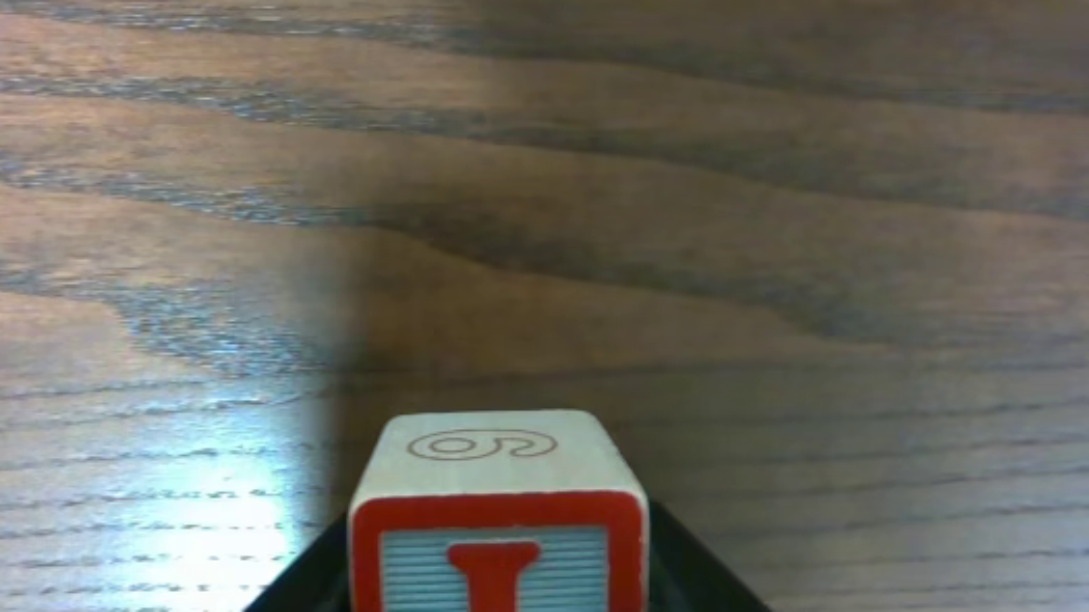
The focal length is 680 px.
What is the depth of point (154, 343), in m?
0.094
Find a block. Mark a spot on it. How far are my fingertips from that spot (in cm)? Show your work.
Where the fingertips would meet: at (492, 555), depth: about 9.5 cm
Block: at (496, 515), depth: about 6.6 cm
Forward = object depth - fingertip depth = 6.6 - 9.5 = -2.9 cm
Right of the fingertips: about 0.1 cm
Down from the fingertips: about -1.4 cm
Distance = sqrt(forward^2 + right^2 + down^2) = sqrt((-2.9)^2 + 0.1^2 + (-1.4)^2) = 3.2 cm
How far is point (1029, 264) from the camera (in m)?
0.096
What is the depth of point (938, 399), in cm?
9.8
